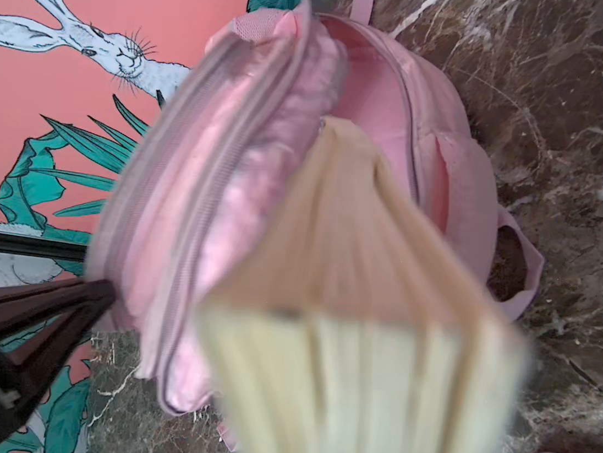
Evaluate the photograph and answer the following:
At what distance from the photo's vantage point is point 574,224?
0.695 feet

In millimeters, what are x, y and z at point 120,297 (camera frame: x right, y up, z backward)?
(-114, -43, -246)

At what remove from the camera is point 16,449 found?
0.71 metres

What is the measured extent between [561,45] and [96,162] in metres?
0.72

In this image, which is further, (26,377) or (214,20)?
(214,20)

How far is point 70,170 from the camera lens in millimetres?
715

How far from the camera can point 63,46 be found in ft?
1.73

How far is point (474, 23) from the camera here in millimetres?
288

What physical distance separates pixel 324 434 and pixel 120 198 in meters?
0.20

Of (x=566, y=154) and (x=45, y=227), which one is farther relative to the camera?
(x=45, y=227)

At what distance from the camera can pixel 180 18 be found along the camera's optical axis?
51.4 cm

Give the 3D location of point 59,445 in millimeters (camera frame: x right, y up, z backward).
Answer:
(-468, -401, -754)

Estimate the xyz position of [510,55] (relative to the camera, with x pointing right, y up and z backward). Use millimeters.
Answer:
(153, 116, -261)

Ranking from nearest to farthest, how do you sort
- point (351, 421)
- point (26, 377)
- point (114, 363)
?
point (351, 421), point (26, 377), point (114, 363)

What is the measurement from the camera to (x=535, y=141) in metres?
0.24

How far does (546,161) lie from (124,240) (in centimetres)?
27.2

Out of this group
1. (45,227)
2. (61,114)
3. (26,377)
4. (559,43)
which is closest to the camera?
(26,377)

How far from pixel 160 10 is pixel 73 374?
0.70 metres

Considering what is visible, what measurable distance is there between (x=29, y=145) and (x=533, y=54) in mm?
728

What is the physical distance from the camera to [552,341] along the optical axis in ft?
0.69

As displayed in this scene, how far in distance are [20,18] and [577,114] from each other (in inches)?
23.77

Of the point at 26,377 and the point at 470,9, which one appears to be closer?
the point at 26,377

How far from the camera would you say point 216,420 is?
1.465 feet
